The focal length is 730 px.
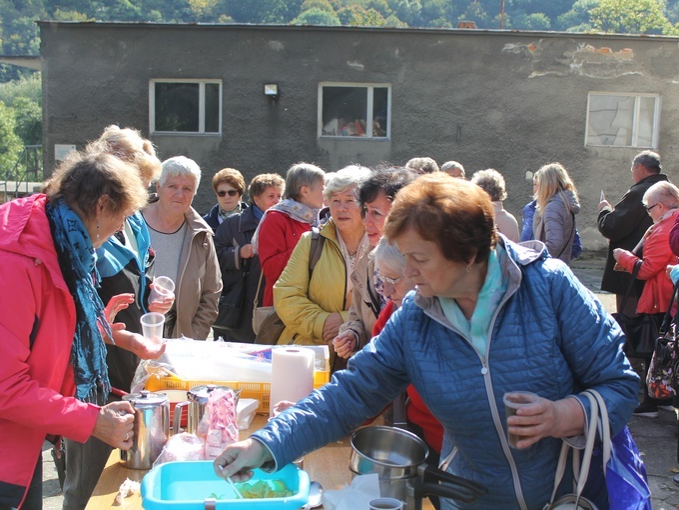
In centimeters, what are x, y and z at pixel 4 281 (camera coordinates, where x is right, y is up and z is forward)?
(-97, -8, 213)

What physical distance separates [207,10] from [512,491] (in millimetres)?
70235

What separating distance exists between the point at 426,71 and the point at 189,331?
1105 centimetres

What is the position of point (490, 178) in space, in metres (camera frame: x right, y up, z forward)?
(1.28, 0.65, 6.21)

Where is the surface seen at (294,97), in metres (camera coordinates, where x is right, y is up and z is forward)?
(-0.88, 3.04, 14.22)

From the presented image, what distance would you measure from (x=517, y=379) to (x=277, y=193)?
4450 millimetres

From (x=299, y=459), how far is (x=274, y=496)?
19 centimetres

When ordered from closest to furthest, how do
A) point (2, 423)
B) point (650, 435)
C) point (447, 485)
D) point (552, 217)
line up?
point (447, 485), point (2, 423), point (650, 435), point (552, 217)

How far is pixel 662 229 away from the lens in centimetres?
557

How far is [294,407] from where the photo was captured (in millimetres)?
2116

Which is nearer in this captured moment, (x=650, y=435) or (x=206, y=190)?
(x=650, y=435)

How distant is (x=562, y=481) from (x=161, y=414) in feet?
4.21

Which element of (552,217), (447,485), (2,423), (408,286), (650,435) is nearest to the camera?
(447,485)

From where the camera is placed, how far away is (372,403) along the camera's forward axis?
219cm

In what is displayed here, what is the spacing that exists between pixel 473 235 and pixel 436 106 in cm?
1288

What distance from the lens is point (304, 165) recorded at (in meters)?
4.99

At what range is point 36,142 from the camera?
47.0 meters

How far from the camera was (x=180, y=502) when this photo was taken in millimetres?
1756

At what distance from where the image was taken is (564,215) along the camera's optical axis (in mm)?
6670

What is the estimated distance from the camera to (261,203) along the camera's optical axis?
6.22 metres

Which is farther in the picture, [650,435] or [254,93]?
[254,93]

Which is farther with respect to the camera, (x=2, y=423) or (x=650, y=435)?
(x=650, y=435)

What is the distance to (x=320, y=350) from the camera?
3.23m
